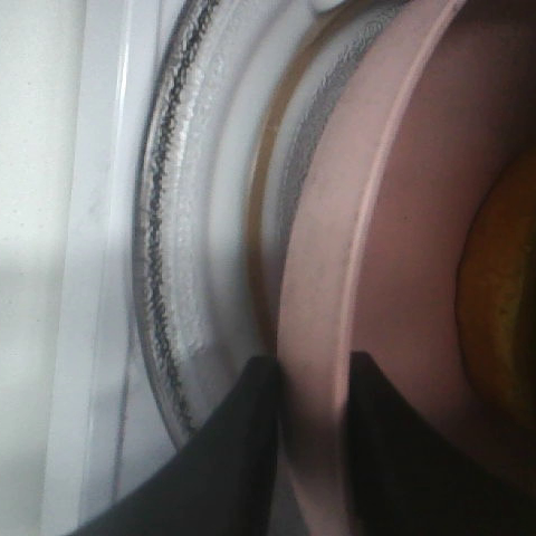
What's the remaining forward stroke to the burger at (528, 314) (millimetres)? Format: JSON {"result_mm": 55}
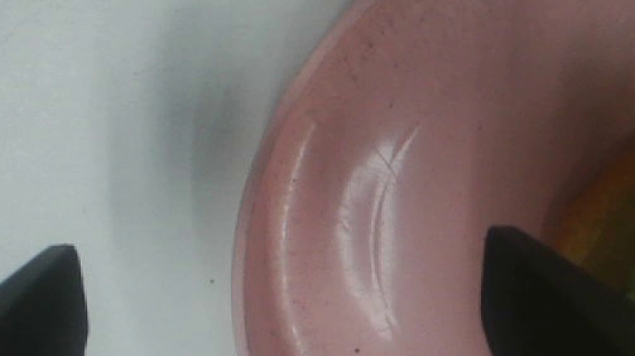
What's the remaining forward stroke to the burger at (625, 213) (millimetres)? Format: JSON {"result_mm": 57}
